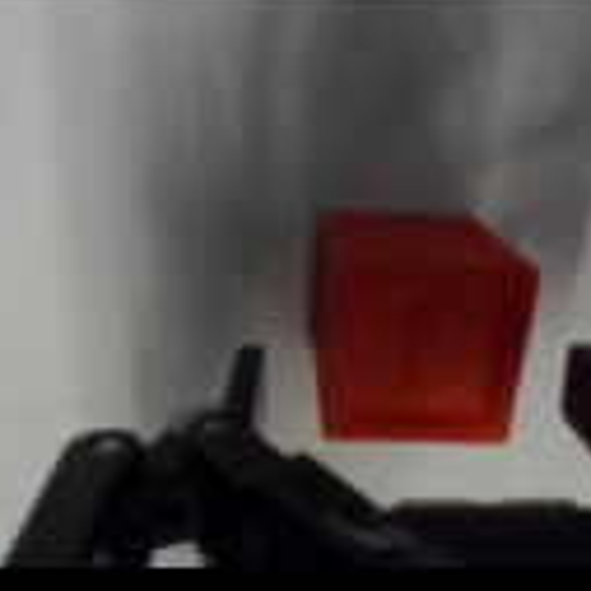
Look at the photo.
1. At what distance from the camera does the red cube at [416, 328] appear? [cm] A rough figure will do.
Estimated at 15 cm.
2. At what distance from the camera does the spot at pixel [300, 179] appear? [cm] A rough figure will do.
Estimated at 18 cm.
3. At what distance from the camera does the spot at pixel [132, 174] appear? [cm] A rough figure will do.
Estimated at 18 cm.
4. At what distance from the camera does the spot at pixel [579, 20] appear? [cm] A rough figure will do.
Estimated at 17 cm.
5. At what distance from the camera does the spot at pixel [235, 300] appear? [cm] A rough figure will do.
Estimated at 20 cm.
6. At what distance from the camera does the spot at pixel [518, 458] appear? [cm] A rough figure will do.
Estimated at 22 cm.
